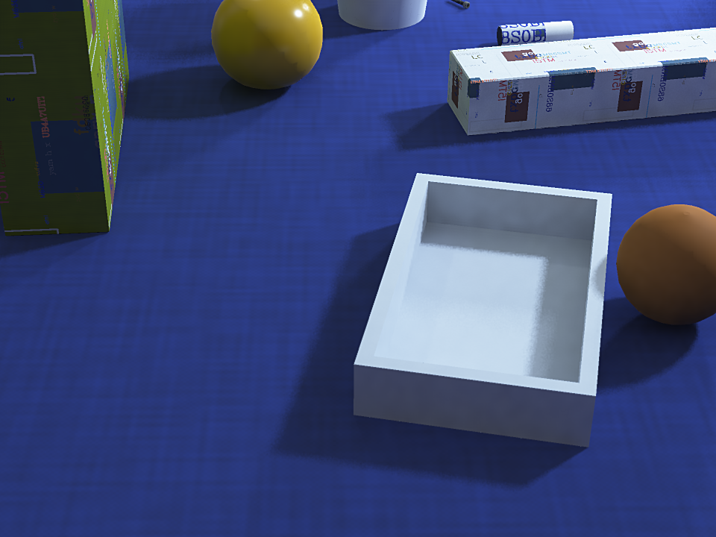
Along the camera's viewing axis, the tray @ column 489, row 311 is 632 millimeters out.
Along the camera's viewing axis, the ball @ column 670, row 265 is 594 millimeters out.
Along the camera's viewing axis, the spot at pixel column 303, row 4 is 805 millimeters out.
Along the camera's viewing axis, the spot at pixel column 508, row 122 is 785 millimeters out.
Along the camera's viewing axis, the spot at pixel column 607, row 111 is 795 millimeters out.
